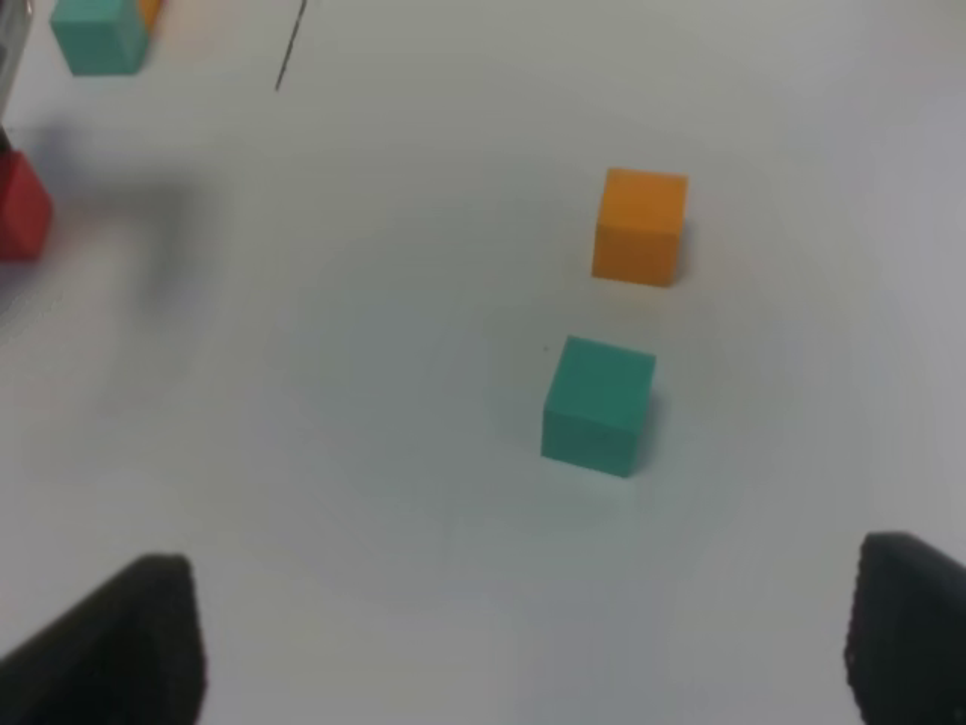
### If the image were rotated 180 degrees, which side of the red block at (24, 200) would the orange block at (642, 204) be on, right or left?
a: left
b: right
a

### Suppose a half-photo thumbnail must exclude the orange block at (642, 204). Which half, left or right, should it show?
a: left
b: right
a

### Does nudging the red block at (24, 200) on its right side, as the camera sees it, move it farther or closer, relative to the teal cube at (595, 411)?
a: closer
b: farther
b

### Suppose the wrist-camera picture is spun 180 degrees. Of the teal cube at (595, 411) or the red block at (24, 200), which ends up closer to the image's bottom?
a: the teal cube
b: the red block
b

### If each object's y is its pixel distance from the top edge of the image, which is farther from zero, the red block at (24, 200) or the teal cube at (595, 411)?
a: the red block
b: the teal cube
b

